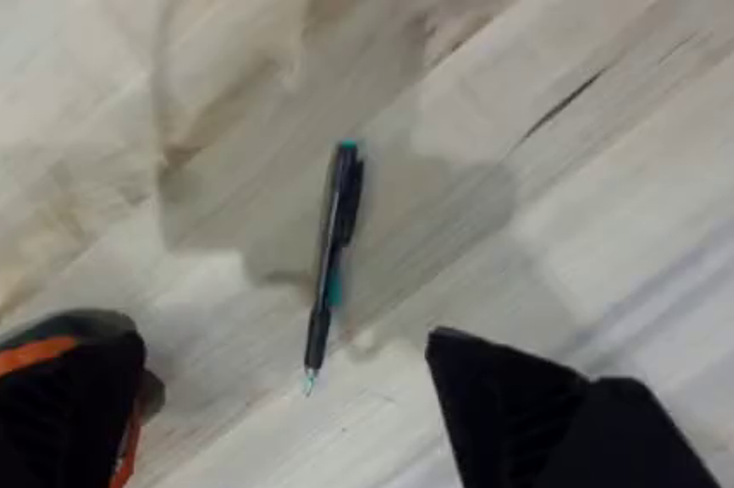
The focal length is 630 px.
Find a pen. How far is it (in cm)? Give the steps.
Pixel: (348, 165)
Edges: (317, 375), (350, 141)
Span in pixels = sqrt((350 - 317)**2 + (375 - 141)**2) = 236 px
Physical span ~ 13.0 cm
Depth = focal length * physical span / span in pixels = 630 * 13.0 / 236 = 34.7 cm
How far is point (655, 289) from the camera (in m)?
0.35
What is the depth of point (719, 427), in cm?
37.6
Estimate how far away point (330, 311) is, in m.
0.36
